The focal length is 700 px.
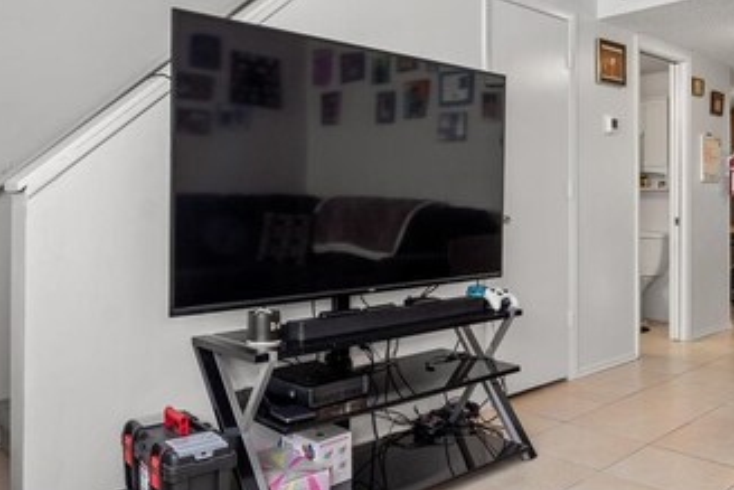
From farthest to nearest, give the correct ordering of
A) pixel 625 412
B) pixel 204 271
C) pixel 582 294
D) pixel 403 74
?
pixel 582 294, pixel 625 412, pixel 403 74, pixel 204 271

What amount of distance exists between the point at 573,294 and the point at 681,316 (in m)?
1.56

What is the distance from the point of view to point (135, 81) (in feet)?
10.3

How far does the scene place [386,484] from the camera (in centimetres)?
240

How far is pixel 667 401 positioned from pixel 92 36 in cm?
320

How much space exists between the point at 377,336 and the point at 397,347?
74 centimetres

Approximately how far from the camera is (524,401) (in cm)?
350

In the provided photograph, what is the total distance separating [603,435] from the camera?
3015 mm

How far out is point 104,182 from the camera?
212 centimetres

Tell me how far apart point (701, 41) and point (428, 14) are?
99.6 inches

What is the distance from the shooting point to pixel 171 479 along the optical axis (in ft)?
6.24

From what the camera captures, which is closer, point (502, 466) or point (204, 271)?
point (204, 271)

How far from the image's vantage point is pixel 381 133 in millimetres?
2396

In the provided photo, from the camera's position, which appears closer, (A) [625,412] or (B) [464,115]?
(B) [464,115]

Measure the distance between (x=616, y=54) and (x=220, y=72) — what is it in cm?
297

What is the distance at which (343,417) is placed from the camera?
7.04 ft

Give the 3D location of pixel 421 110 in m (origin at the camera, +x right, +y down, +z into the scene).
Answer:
(0.20, -0.49, 2.53)

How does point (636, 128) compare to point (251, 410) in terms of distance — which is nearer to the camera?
point (251, 410)

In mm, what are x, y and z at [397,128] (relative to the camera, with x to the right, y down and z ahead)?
(108, -412, 2445)

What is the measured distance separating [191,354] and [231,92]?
899 mm

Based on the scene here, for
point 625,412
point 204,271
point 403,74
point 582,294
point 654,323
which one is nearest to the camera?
point 204,271

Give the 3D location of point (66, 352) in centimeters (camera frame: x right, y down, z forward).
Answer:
(-88, 31, 207)

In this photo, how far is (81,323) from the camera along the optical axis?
2.10 m
